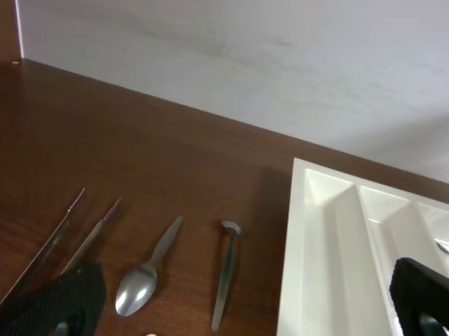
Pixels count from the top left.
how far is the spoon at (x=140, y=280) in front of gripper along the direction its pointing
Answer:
11.9 cm from the fingertips.
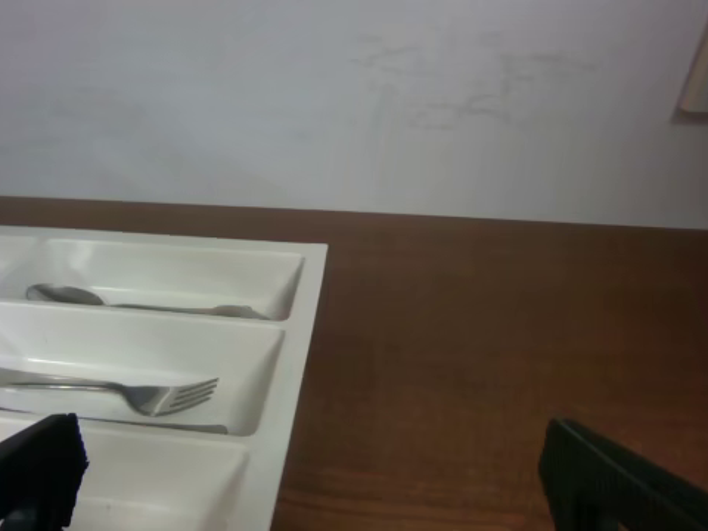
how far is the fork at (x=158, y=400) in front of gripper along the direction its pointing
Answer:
18.7 cm from the fingertips.
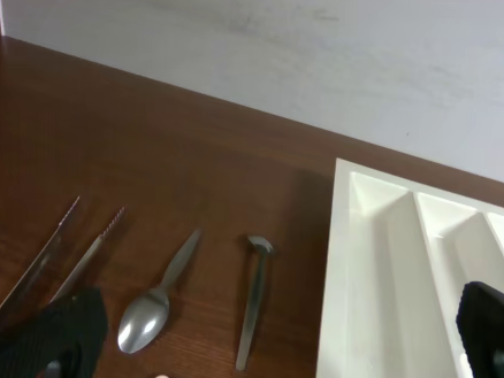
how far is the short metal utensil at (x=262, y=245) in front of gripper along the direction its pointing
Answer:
21.7 cm from the fingertips.
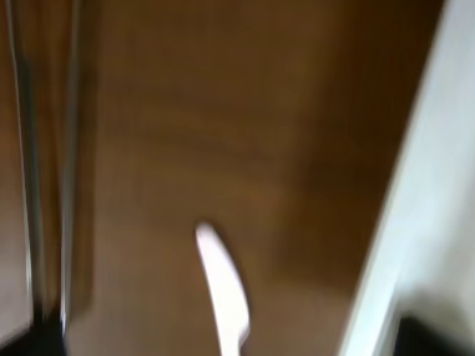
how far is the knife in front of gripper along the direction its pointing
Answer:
13.8 cm from the fingertips.
